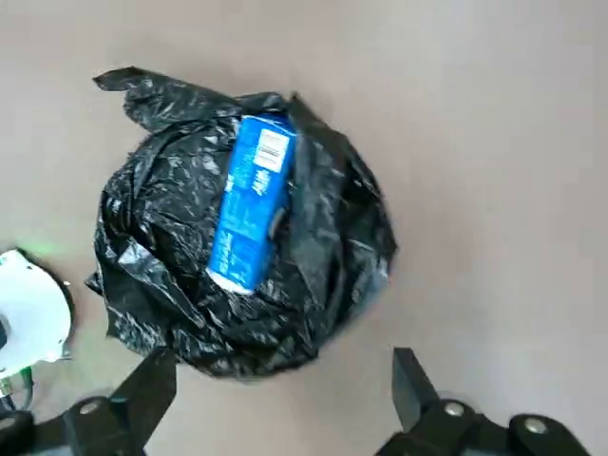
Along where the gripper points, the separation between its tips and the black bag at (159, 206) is 31.4 cm.
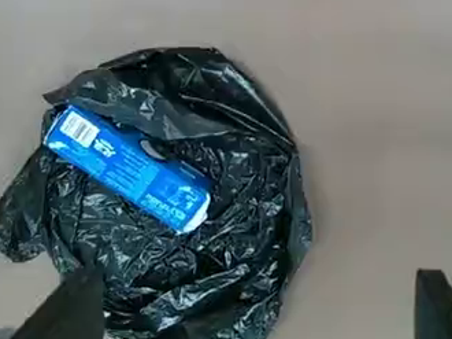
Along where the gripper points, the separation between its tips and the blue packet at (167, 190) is 40.8 cm.
